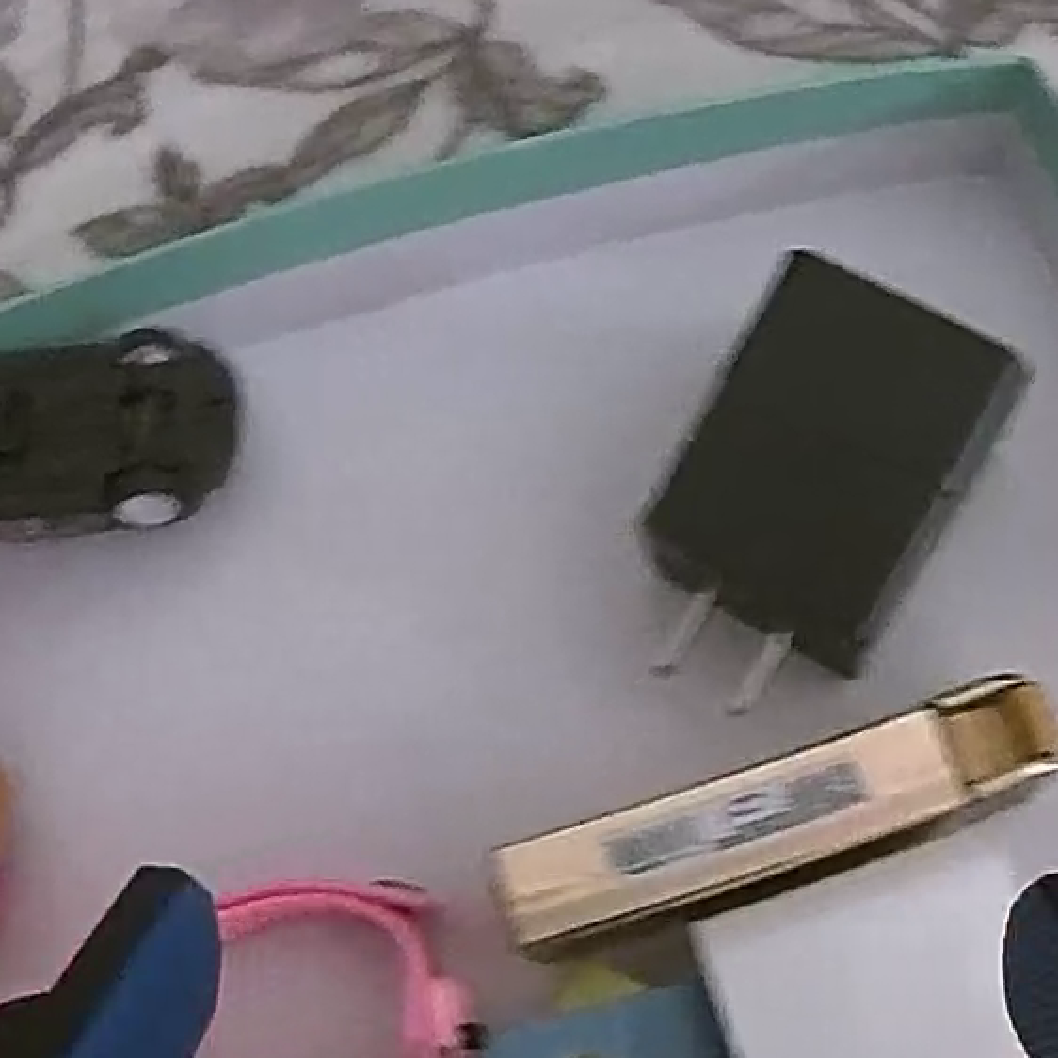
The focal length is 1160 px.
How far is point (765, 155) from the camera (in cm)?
19.6
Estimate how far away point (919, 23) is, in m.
0.228
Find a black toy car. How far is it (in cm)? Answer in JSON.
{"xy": [40, 435], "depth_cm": 18.0}
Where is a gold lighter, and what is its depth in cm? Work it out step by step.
Location: (769, 817)
Edge pixels: (504, 916), (1054, 722)
Span in the image = sqrt((1054 - 504)^2 + (916 - 722)^2) = 583 px
Real span ≈ 8.0 cm
Depth = focal length * real span / span in the image = 1160 * 8.0 / 583 = 15.9 cm
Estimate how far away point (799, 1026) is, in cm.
13.5
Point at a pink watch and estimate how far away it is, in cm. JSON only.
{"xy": [324, 1053], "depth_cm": 16.4}
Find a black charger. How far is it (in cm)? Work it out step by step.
Location: (823, 486)
Edge pixels: (689, 431), (923, 556)
Span in the image = sqrt((923 - 689)^2 + (556 - 431)^2) = 265 px
Real span ≈ 3.8 cm
Depth = focal length * real span / span in the image = 1160 * 3.8 / 265 = 16.6 cm
